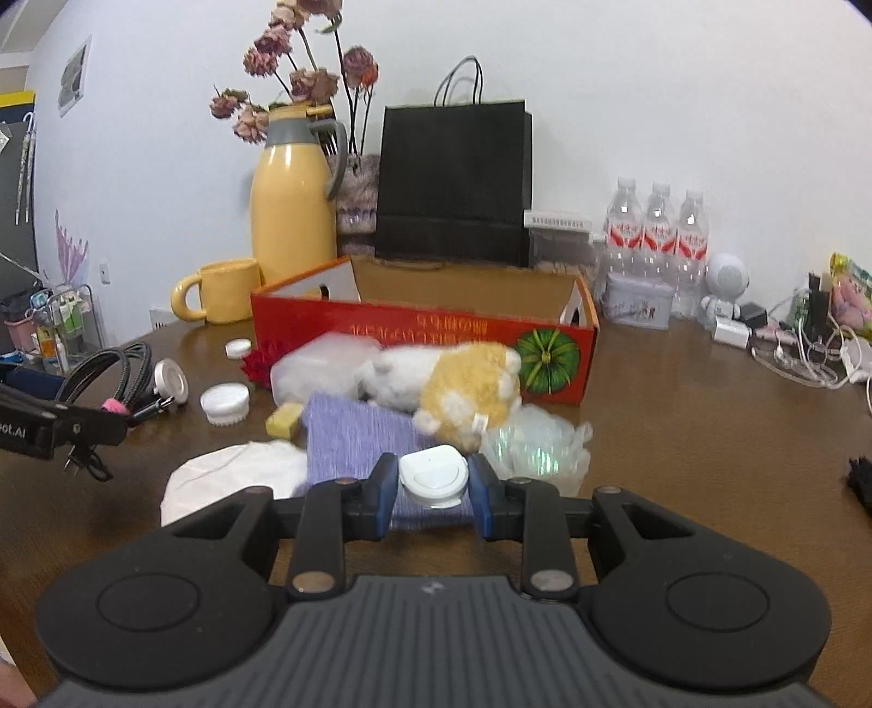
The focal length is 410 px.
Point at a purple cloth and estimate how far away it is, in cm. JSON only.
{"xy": [349, 441], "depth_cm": 23.7}
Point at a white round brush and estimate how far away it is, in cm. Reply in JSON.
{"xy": [225, 403], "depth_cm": 28.4}
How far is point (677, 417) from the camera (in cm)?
31.1
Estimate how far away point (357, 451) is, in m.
0.231
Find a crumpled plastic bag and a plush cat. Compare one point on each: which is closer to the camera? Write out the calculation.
Crumpled plastic bag: at (540, 441), depth ≈ 18.8 cm
Plush cat: at (447, 387), depth ≈ 23.4 cm
Compare the depths: 18.8 < 23.4
Closer to the camera: crumpled plastic bag
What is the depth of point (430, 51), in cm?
61.2
